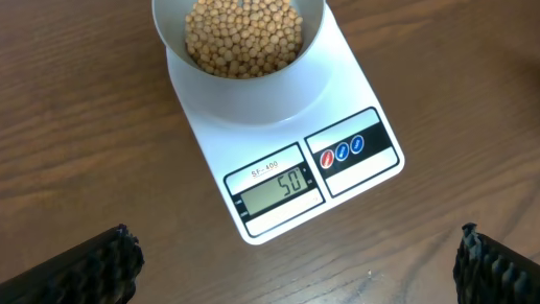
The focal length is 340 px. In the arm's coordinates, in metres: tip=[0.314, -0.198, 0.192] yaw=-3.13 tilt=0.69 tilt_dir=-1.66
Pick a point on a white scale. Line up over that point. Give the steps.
White scale: pixel (296, 161)
Spot straight below the gripper: (278, 225)
Offset right in the image ~ 0.014 m
Offset up in the image ~ 0.052 m
Image right, in the arm's axes = (cos(yaw), sin(yaw)) = (cos(-3.13), sin(-3.13)) = (-1.000, -0.012)
Image up, in the arm's axes = (-sin(yaw), cos(yaw)) = (0.012, -1.000)
Move = offset right * image right + offset up * image up = 0.014 * (-1.000, -0.012) + 0.052 * (0.012, -1.000) = (-0.013, -0.052) m
New position = tip + move = (0.314, -0.198) + (-0.013, -0.052) = (0.301, -0.250) m
Length of the move = sqrt((-0.013)**2 + (-0.052)**2) = 0.054 m
Lined up already (within 0.02 m)? 0.054 >= 0.02, so no
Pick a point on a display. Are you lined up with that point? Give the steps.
Display: pixel (284, 185)
Spot straight below the gripper: (278, 225)
Offset right in the image ~ 0.004 m
Offset up in the image ~ 0.032 m
Image right, in the arm's axes = (cos(yaw), sin(yaw)) = (cos(-3.13), sin(-3.13)) = (-1.000, -0.012)
Image up, in the arm's axes = (-sin(yaw), cos(yaw)) = (0.012, -1.000)
Move = offset right * image right + offset up * image up = 0.004 * (-1.000, -0.012) + 0.032 * (0.012, -1.000) = (-0.004, -0.032) m
New position = tip + move = (0.314, -0.198) + (-0.004, -0.032) = (0.310, -0.230) m
Length of the move = sqrt((-0.004)**2 + (-0.032)**2) = 0.032 m
Lined up (within 0.02 m)? 0.032 >= 0.02, so no
